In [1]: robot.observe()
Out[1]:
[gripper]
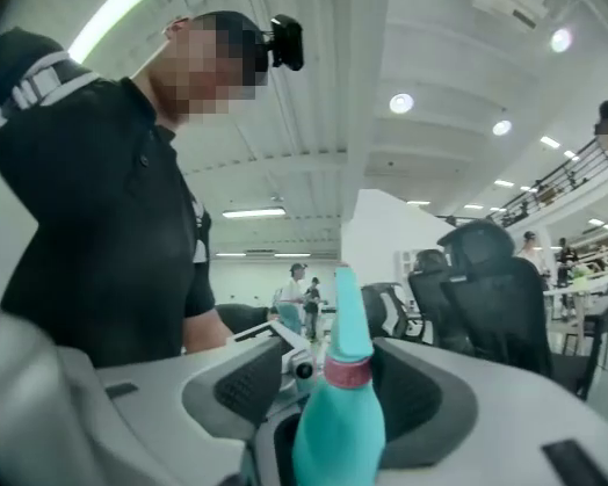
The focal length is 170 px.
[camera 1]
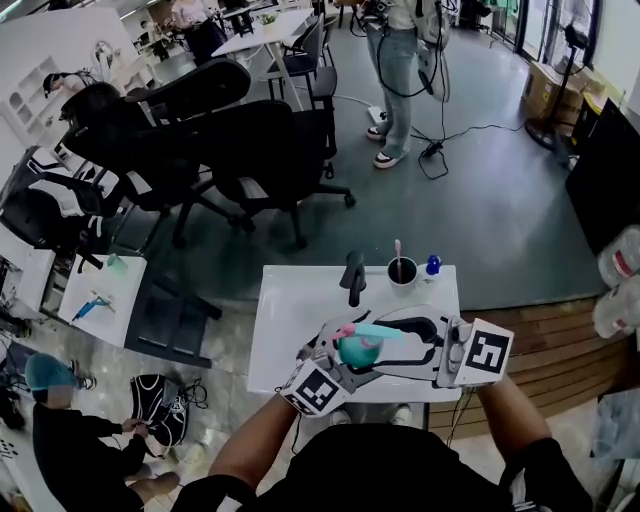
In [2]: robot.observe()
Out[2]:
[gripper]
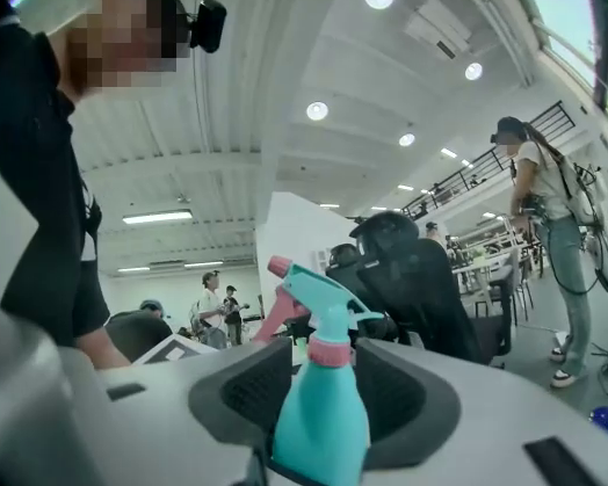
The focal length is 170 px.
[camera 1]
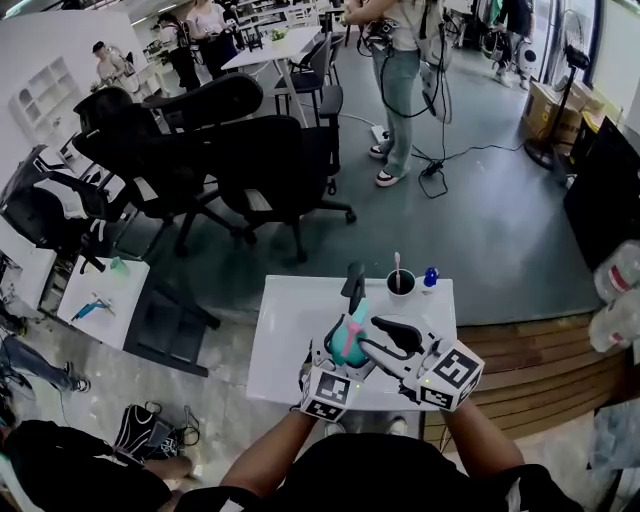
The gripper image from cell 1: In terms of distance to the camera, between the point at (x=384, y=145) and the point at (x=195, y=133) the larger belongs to the point at (x=384, y=145).
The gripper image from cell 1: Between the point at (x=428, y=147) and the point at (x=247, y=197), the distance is 5.17 m.
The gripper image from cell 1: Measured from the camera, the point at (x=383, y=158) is 4.87 m away.
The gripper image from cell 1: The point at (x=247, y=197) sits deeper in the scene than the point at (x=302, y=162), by 1.07 m.
